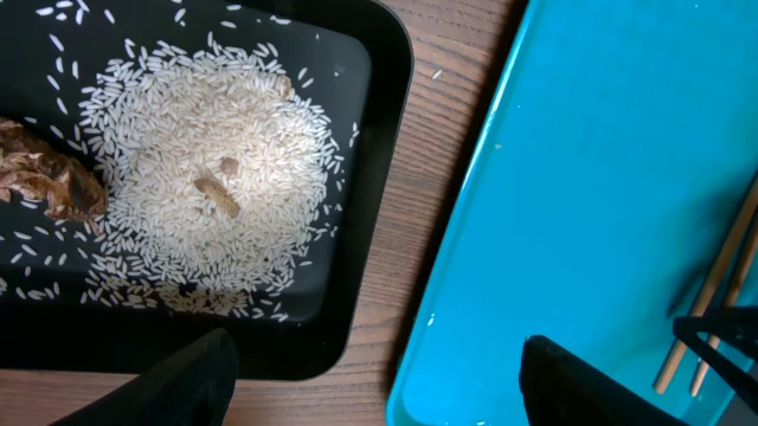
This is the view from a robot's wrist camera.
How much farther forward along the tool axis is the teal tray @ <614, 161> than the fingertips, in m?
The teal tray @ <614, 161> is 0.170 metres ahead.

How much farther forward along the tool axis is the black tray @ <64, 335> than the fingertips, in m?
The black tray @ <64, 335> is 0.077 metres ahead.

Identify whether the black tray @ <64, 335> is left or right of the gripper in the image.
I'd say left.

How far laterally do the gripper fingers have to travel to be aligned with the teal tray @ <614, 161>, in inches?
Around 6.1 inches to the right.

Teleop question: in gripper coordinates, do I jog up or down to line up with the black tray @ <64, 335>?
It's down in the gripper's frame.

